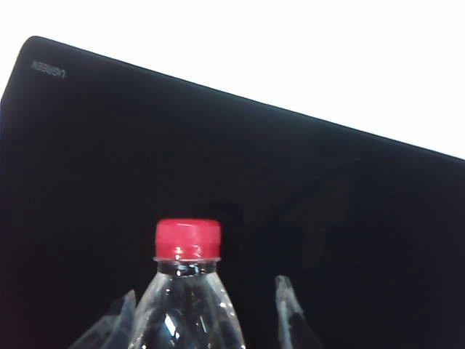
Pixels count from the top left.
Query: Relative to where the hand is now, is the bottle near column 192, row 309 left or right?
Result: Left.
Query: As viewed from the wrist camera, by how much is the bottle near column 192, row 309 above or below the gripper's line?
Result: Down 5.3 centimetres.
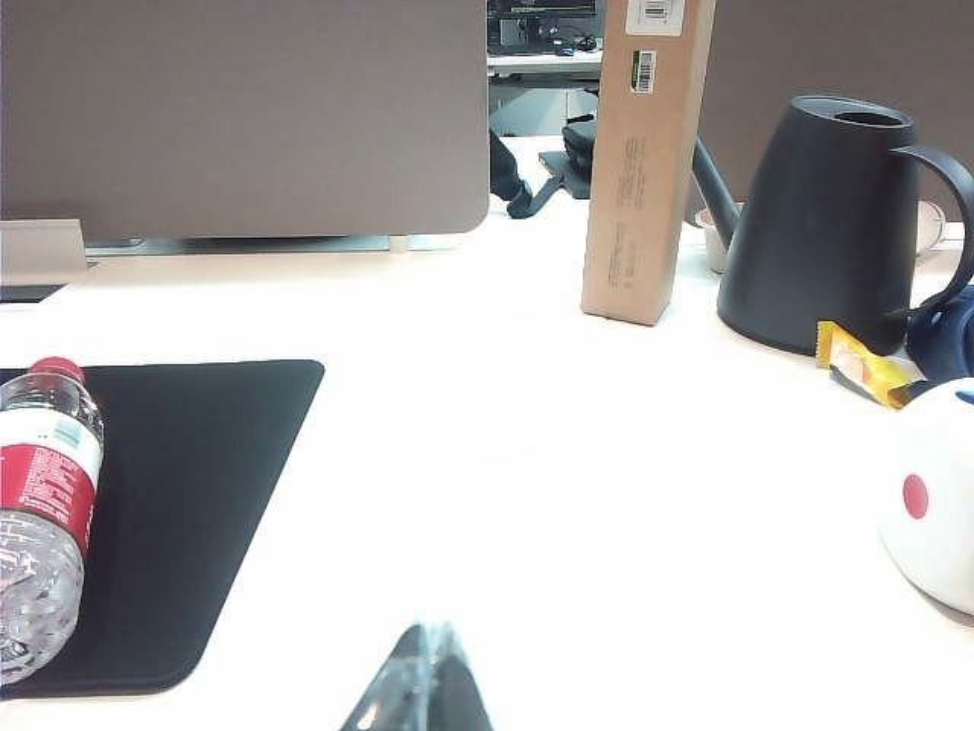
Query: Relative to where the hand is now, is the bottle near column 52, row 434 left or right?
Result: Left.
